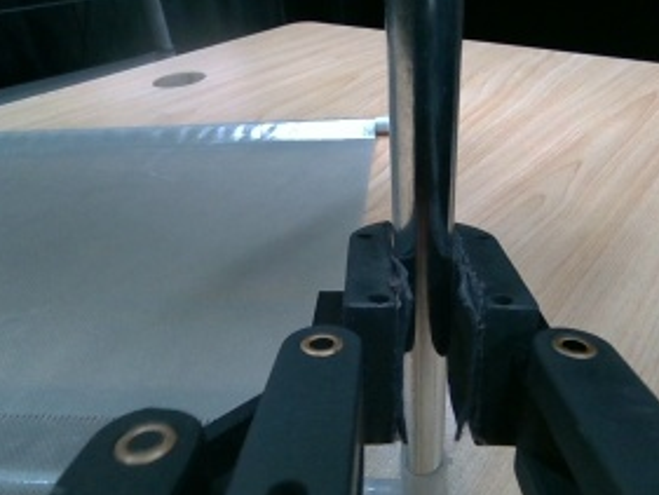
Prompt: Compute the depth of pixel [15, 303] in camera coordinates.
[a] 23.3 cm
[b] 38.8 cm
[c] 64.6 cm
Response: [a] 23.3 cm

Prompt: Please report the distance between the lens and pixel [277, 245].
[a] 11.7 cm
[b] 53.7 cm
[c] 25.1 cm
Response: [c] 25.1 cm

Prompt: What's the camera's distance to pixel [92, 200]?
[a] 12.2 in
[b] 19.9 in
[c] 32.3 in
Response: [a] 12.2 in

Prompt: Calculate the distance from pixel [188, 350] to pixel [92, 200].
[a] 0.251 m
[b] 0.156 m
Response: [b] 0.156 m

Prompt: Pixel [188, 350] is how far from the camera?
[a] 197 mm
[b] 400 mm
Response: [a] 197 mm

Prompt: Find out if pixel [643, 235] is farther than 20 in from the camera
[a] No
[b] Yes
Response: [a] No

